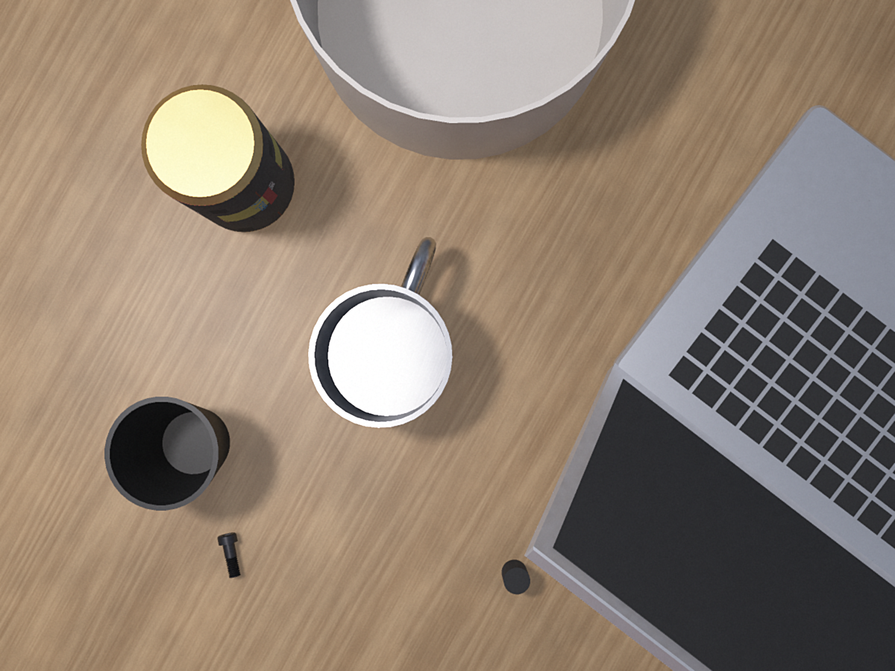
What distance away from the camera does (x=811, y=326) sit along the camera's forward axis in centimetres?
64.9

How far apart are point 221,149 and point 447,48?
0.631ft

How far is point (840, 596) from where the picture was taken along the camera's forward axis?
1.951 ft

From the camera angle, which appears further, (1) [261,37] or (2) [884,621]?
(1) [261,37]

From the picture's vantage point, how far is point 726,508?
23.46 inches

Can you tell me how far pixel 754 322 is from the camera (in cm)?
64.9

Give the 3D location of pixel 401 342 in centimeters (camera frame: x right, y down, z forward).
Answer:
(-3.0, 0.5, 65.8)

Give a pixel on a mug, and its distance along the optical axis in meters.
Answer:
[382,350], 0.658 meters

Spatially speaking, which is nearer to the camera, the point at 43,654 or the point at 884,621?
the point at 884,621

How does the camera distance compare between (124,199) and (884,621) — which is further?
(124,199)

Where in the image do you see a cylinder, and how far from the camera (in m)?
(515, 577), 0.632 m

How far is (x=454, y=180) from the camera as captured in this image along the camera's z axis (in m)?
0.665

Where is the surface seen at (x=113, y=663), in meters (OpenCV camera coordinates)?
(-0.217, 0.214, 0.657)

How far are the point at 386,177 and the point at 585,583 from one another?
30.7 centimetres

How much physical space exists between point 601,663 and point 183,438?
0.309 meters

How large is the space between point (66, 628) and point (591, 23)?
0.524 metres

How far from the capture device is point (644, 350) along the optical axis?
65.0 centimetres

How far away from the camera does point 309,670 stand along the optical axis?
65.7 cm

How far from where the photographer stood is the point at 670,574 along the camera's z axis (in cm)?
52.1
